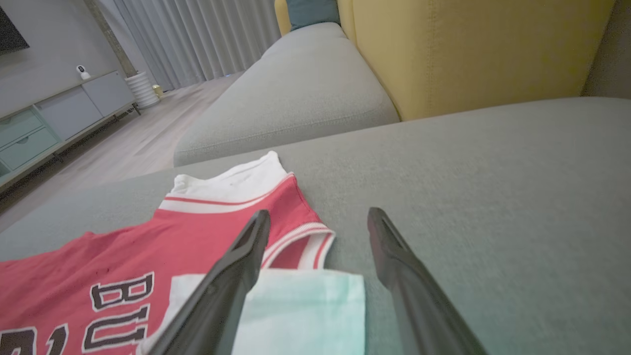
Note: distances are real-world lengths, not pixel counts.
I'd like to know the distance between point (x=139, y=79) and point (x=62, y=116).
Straight line: 115.8 centimetres.
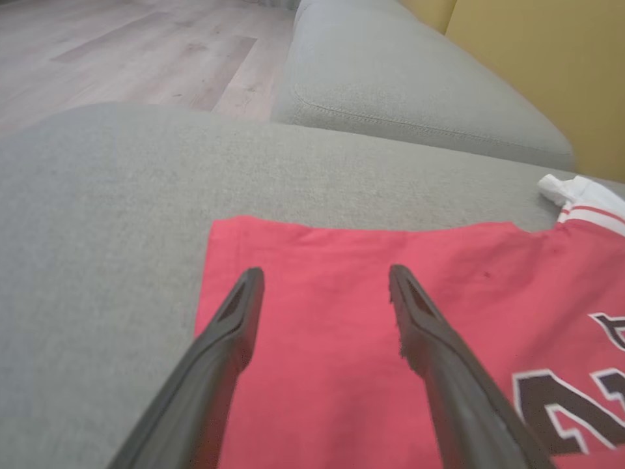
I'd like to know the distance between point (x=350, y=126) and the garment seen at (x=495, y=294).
Straight line: 38.6 centimetres.
